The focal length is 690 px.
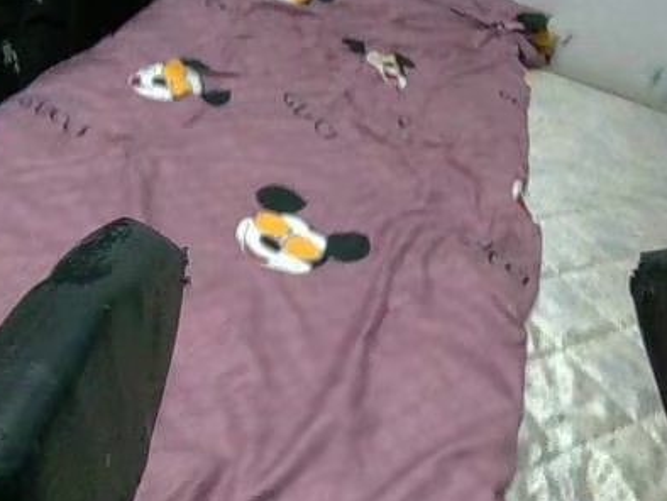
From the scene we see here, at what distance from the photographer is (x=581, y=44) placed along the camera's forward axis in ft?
4.308

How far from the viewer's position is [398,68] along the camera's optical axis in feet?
3.544

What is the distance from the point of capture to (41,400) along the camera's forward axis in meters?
0.061

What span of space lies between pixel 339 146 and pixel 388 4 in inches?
18.73

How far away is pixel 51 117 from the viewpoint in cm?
79.7

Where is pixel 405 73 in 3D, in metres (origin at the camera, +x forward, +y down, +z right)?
(1.074, -0.276, 0.112)

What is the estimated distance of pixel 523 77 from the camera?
1.215 meters

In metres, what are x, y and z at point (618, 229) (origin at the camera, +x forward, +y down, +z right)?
(0.924, -0.028, 0.386)

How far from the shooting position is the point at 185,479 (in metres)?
0.472

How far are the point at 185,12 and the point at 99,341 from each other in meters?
1.071

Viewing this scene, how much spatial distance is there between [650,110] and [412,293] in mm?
876

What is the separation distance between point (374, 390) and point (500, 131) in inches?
22.64

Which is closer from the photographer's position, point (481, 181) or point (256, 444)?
point (256, 444)

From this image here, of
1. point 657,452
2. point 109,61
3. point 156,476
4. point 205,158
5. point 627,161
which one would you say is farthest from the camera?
point 627,161

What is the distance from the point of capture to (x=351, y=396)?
0.556 m

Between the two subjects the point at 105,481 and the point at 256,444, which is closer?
the point at 105,481

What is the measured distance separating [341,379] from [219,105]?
45.6cm

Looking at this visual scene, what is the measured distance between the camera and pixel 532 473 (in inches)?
22.67

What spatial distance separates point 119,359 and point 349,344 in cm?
53.8

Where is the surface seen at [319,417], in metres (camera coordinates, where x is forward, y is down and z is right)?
(0.534, 0.128, -0.011)

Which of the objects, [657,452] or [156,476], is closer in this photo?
[156,476]

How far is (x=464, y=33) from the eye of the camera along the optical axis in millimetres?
1233

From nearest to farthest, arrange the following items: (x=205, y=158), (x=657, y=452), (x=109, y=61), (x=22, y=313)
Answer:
(x=22, y=313) < (x=657, y=452) < (x=205, y=158) < (x=109, y=61)
